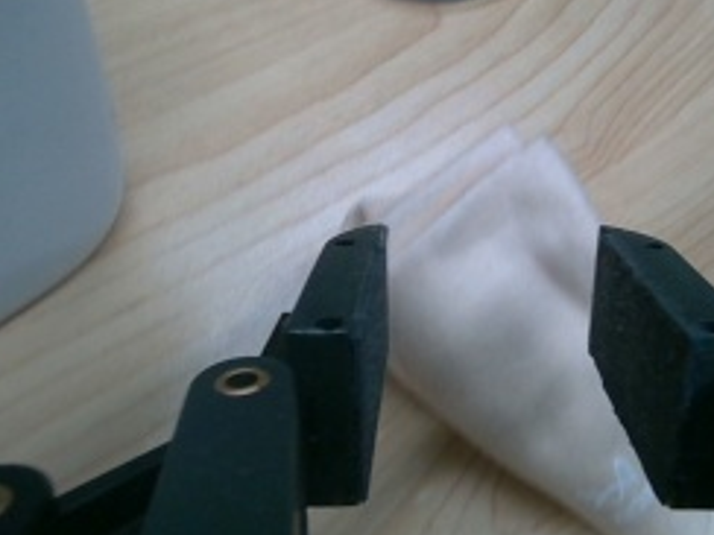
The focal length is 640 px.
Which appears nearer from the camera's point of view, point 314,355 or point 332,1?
point 314,355

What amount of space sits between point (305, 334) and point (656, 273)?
0.045 m

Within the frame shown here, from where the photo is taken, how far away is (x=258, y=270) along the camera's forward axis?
0.152 meters

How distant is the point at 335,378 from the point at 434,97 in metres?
0.132

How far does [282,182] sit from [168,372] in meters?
0.055

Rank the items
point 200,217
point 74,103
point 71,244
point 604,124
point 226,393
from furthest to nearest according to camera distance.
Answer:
point 604,124 > point 200,217 > point 71,244 > point 74,103 > point 226,393

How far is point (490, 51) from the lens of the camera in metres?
0.198

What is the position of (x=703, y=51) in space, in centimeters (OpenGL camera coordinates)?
(12.4, 7.8, -21.2)

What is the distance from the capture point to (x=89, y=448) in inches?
5.11

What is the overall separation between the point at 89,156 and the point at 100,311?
36mm

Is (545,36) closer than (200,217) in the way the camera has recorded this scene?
No

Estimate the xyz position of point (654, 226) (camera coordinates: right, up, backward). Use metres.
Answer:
(0.083, 0.011, -0.170)

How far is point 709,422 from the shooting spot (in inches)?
2.58

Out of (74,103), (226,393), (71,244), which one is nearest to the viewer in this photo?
(226,393)

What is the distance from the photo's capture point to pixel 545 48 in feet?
0.664

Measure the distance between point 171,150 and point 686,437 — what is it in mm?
139

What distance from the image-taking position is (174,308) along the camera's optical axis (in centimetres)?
14.5

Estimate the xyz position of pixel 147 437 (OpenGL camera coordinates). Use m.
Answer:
(-0.040, -0.033, -0.131)

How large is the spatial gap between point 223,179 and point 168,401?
57 mm

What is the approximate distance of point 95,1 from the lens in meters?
0.190

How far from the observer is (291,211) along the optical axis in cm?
16.1

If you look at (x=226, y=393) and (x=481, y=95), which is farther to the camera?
(x=481, y=95)

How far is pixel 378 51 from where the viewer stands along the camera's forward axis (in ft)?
0.632
